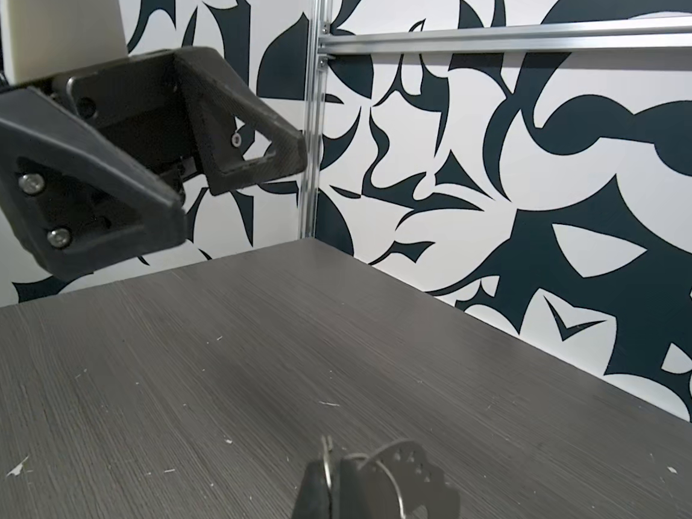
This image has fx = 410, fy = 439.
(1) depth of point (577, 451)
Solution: 441 millimeters
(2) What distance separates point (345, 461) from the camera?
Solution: 92 millimeters
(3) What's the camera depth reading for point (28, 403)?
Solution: 416 millimeters
